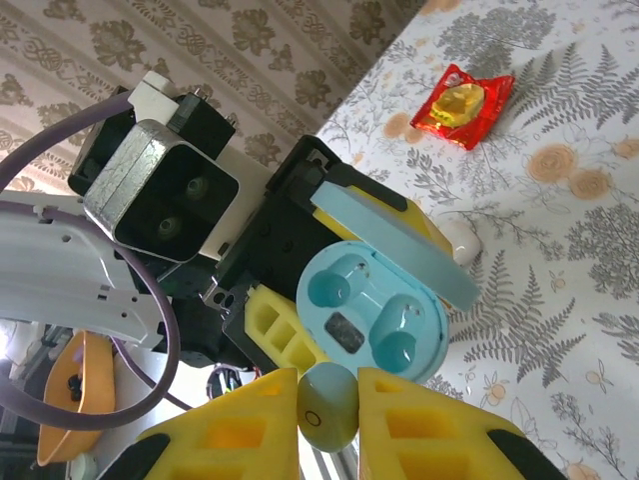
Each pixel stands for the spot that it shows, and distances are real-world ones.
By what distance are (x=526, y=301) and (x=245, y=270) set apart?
256 mm

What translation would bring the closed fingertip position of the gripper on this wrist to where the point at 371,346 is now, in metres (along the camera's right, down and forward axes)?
(0.015, -0.001, 0.034)

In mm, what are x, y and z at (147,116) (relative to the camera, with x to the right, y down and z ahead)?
(-68, -48, 151)

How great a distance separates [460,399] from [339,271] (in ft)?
0.81

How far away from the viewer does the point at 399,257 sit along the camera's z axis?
0.10 meters

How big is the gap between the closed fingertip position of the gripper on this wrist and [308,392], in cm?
0.9

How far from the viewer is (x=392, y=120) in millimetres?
534

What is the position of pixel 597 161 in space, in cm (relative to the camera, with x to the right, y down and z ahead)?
(23.6, -6.7, 33.1)

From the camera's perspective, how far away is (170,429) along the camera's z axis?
65 mm

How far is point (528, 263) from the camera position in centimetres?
33.6

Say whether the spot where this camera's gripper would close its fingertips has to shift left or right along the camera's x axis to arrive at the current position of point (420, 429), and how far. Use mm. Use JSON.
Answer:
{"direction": "right", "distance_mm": 17}

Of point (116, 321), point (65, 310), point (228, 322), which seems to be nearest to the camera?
point (228, 322)

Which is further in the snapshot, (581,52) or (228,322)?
(581,52)

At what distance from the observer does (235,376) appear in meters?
0.53

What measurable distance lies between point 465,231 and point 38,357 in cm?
127.5

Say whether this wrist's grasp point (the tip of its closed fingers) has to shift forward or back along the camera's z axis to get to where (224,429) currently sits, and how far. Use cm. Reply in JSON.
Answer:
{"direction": "back", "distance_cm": 2.2}

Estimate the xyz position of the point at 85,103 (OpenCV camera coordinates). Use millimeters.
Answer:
(-351, -201, 571)

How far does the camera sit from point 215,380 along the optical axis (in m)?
0.56

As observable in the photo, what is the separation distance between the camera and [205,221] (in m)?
0.15

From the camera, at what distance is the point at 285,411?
7.0 cm

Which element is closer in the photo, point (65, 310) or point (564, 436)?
point (564, 436)

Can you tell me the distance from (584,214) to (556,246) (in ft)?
0.11

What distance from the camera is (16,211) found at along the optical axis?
265 mm

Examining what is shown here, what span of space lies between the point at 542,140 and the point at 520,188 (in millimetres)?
53

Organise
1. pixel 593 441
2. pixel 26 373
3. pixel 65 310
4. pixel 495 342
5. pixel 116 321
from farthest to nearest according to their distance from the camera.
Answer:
pixel 26 373 → pixel 116 321 → pixel 65 310 → pixel 495 342 → pixel 593 441

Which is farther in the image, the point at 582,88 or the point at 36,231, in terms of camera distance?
the point at 582,88

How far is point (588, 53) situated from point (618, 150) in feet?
0.40
